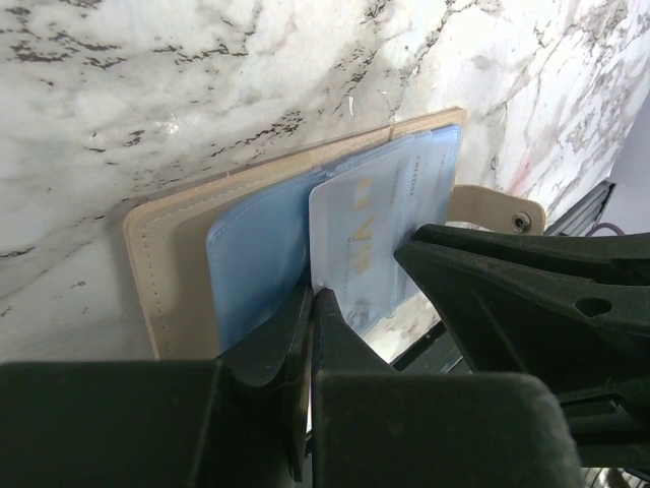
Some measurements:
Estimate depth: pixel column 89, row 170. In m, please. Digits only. 0.083
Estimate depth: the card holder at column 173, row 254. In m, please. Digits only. 0.102
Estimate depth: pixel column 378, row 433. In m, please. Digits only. 0.031
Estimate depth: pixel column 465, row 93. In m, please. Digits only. 0.183
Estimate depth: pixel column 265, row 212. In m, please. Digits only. 0.115
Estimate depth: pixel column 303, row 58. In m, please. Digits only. 0.110
